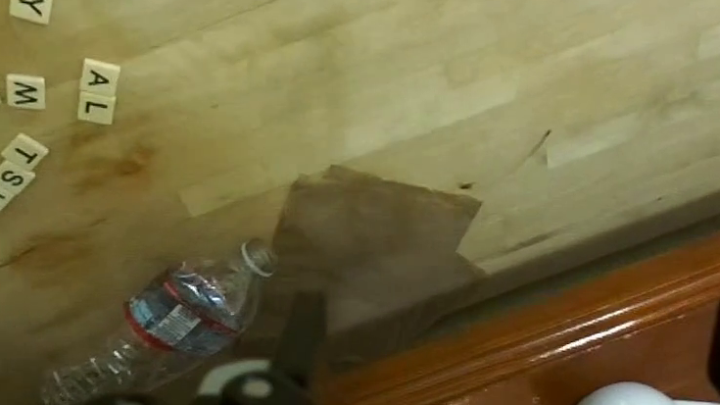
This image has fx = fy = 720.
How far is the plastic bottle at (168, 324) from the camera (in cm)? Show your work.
Physical size ≈ 18.5 cm
Endpoints: (41, 393), (274, 267)
Size in the image = √((274 - 41)² + (393 - 267)²) = 265 px
Distance = focal length · physical size / size in the image = 720 · 18.5 / 265 = 50.3 cm
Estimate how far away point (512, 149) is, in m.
0.52
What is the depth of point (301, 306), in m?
0.15
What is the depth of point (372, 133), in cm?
47.9
